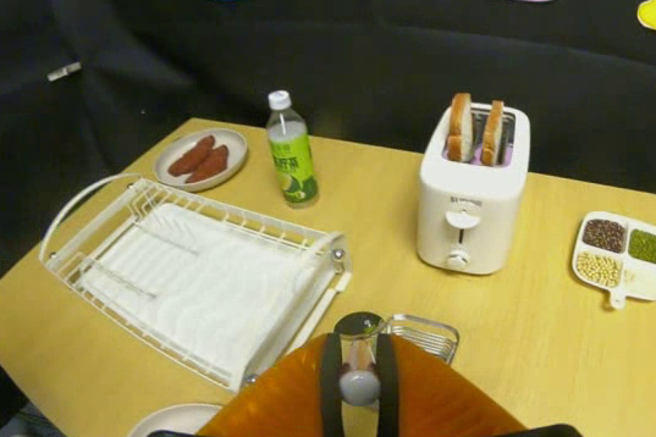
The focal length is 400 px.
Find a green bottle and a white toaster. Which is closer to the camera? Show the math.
Green bottle: pixel (291, 150), depth ≈ 55.6 cm
White toaster: pixel (473, 192), depth ≈ 40.7 cm
Comparison: 40.7 < 55.6
Closer to the camera: white toaster
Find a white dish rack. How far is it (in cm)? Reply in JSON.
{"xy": [194, 272], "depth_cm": 51.2}
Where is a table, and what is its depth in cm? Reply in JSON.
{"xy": [573, 332], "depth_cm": 38.9}
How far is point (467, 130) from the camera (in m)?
0.469
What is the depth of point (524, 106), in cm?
67.7
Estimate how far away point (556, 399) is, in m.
0.322
